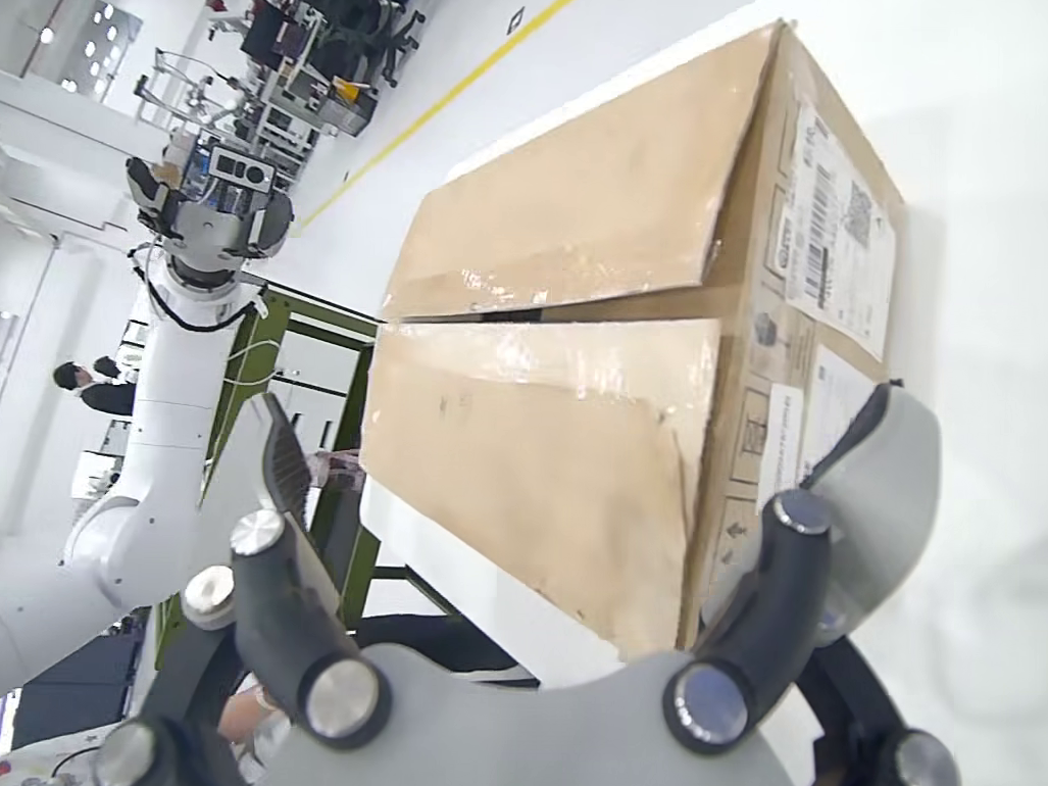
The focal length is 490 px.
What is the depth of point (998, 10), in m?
0.249
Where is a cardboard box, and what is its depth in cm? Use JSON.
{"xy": [696, 244], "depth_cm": 18.2}
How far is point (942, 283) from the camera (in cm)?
24.9
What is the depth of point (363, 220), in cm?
330.0
